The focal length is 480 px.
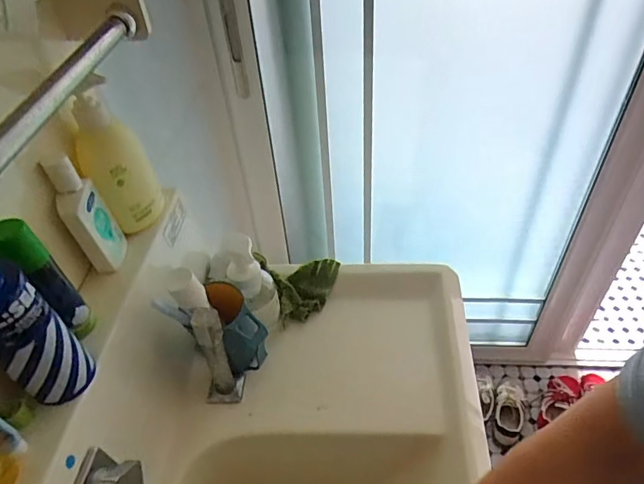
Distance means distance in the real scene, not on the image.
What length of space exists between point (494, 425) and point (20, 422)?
122.2cm

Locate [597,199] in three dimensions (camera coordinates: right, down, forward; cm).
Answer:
(64.8, -10.0, 109.5)

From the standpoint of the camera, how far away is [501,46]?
905 mm

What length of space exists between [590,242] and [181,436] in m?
1.123

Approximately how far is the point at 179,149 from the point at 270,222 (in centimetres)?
28.9

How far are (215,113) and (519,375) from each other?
1187 millimetres

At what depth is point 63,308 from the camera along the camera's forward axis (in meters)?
0.444

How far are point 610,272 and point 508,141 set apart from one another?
0.508m

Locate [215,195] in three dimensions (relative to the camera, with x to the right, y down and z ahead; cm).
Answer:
(-25.7, -11.0, 120.4)

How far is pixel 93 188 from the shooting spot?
532 mm

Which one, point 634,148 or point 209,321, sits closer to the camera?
point 209,321

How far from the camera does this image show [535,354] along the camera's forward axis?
4.900ft

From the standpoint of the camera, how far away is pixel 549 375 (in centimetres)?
146.8

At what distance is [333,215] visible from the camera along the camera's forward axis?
130.1cm

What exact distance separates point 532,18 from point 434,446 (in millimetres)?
748

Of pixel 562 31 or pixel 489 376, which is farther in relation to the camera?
pixel 489 376

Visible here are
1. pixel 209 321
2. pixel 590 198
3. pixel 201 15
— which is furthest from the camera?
pixel 590 198

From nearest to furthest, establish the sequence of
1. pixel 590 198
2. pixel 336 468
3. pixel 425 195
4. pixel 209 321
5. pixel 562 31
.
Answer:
pixel 209 321
pixel 336 468
pixel 562 31
pixel 590 198
pixel 425 195

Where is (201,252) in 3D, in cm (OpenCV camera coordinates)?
(-17.8, 1.8, 72.8)

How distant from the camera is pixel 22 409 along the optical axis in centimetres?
41.4

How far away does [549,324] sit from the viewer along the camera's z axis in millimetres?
1425

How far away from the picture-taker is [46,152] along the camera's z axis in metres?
0.472

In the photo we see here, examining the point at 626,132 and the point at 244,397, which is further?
the point at 626,132
